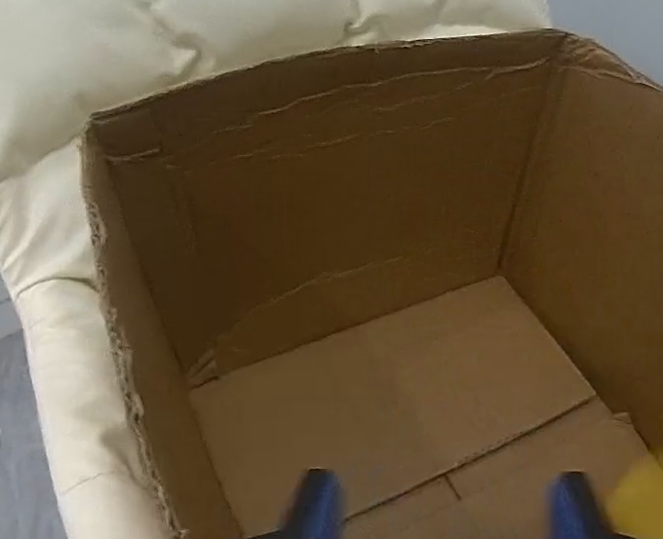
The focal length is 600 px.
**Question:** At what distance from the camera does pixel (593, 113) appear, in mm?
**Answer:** I'd estimate 322 mm.

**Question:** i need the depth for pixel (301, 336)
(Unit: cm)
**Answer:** About 42.6 cm.

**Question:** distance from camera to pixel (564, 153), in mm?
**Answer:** 358 mm or so.

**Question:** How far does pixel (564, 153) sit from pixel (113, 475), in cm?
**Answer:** 32.1 cm or so.

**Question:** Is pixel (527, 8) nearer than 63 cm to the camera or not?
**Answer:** yes

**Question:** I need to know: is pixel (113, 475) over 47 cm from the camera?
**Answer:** no

